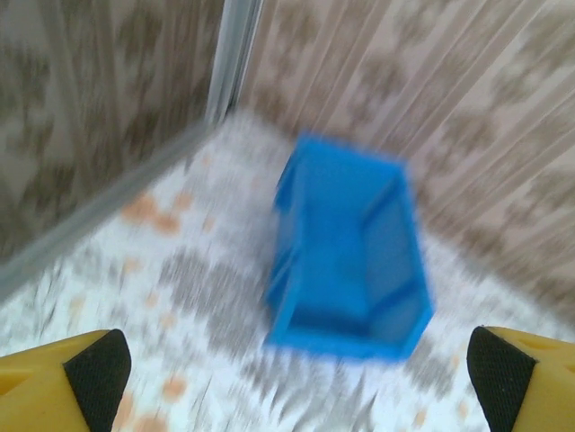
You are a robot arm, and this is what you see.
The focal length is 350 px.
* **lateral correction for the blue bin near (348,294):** right
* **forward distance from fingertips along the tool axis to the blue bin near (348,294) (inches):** 12
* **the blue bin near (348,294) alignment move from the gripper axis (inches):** 3 right and 9 down
